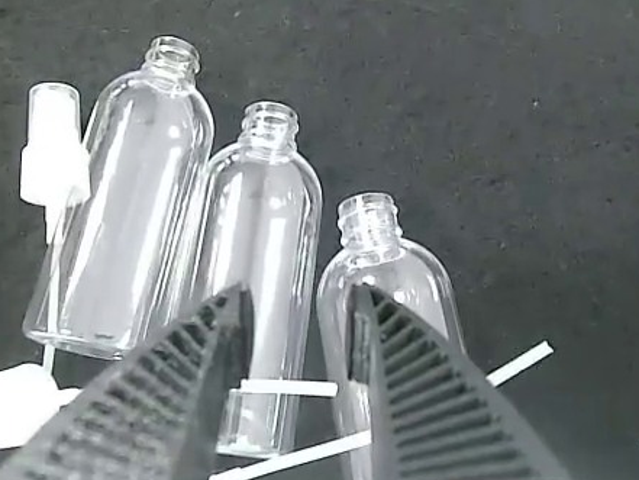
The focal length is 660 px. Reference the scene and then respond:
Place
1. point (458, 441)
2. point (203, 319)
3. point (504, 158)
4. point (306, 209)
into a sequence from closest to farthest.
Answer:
point (458, 441)
point (203, 319)
point (306, 209)
point (504, 158)

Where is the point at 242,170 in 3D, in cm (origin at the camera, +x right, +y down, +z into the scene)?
(-2.3, -2.1, 19.7)

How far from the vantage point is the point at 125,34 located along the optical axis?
9.78 inches

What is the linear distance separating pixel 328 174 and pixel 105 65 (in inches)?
3.80

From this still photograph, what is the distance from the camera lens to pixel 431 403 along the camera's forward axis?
0.334 ft

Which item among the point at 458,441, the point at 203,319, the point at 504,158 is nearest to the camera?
the point at 458,441

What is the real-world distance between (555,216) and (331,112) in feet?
0.278

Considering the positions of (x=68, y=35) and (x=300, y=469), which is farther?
(x=68, y=35)

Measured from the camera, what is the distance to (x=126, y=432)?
9.5 cm

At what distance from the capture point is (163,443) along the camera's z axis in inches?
3.68

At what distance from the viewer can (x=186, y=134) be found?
20.9cm

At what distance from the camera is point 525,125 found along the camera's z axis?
0.231 meters

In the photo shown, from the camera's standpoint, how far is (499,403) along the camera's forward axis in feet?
0.332

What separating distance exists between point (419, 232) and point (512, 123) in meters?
0.052

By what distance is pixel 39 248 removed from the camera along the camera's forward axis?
22.6cm

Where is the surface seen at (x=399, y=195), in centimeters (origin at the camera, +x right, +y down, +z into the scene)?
(2.7, -1.5, 22.6)

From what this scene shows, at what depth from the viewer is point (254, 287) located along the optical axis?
0.189 metres

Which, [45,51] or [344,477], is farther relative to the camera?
[45,51]

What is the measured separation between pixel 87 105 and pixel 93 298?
0.086 meters

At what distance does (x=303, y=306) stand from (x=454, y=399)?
9.4 centimetres

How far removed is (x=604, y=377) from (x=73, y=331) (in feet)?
0.526

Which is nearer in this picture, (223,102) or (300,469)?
(300,469)

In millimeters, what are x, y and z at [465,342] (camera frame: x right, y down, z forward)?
(46, 32, 212)
